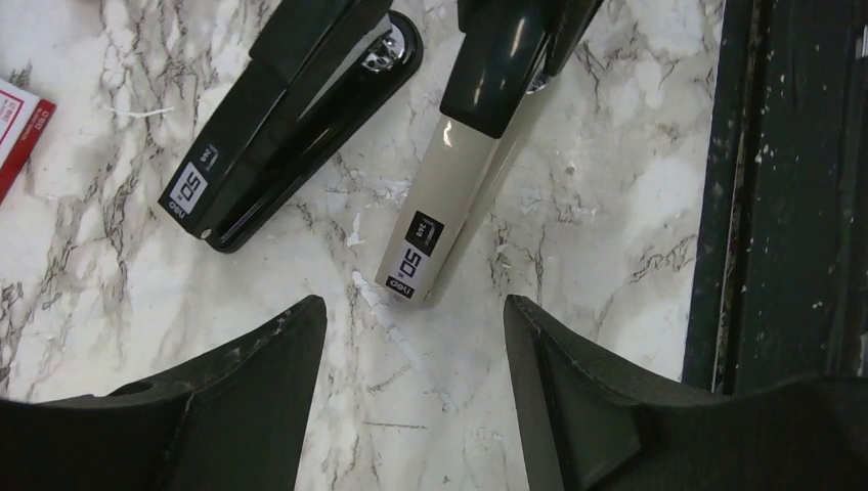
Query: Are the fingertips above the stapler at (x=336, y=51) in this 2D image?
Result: no
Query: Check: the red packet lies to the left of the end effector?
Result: yes
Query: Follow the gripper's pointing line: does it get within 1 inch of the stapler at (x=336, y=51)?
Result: no
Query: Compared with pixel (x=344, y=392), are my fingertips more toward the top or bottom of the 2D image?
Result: top
